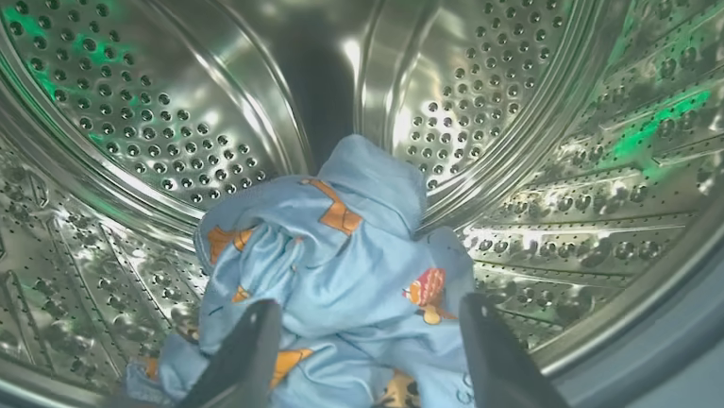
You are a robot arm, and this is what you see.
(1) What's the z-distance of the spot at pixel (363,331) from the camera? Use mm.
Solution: 186 millimeters.
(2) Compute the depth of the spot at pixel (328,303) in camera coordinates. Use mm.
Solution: 178 millimeters.
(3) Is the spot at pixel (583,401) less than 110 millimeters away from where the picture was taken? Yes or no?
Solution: No.
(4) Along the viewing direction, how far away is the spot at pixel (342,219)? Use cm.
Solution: 18.4 centimeters.
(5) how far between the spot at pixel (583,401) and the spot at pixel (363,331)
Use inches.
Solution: 3.4 inches.
